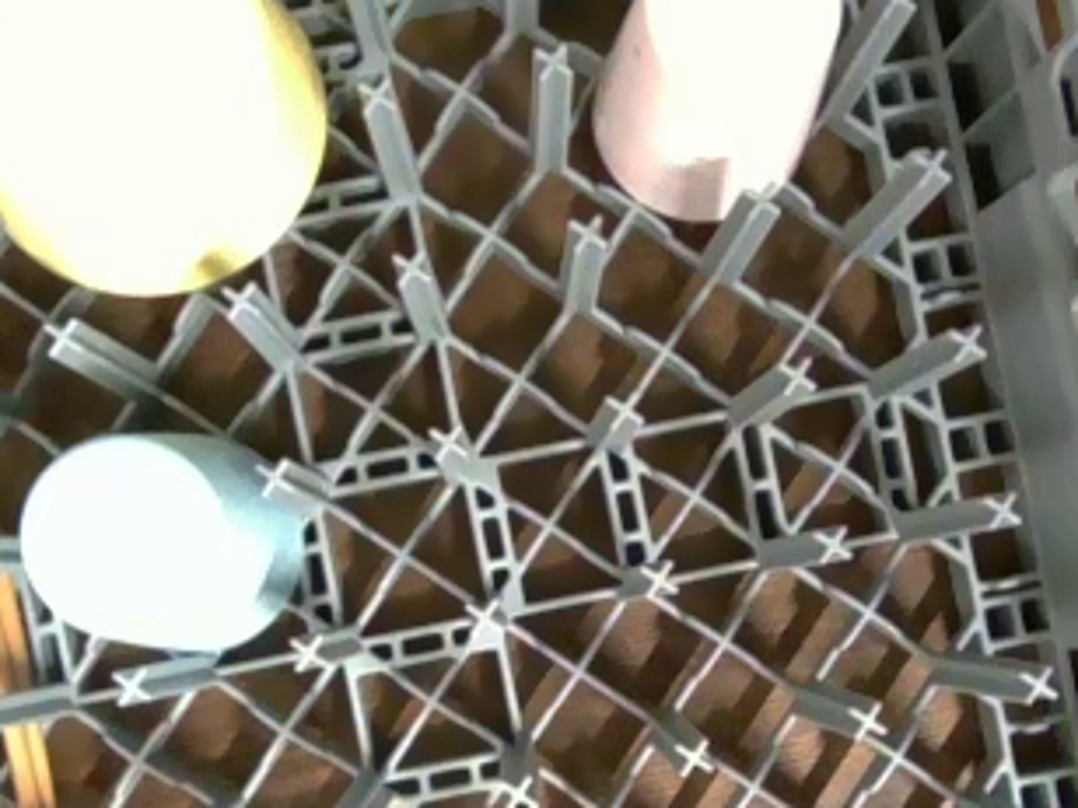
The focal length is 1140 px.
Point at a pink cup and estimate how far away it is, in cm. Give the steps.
Pixel: (708, 99)
Edge pixels: (619, 38), (818, 104)
Size in the image = √((818 - 619)² + (104 - 38)²) = 210 px
Actual size ≈ 6.4 cm
Distance = focal length × actual size / size in the image = 1140 × 6.4 / 210 = 34.7 cm
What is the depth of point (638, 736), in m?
0.426
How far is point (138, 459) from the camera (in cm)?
32.4
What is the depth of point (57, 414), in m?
0.421
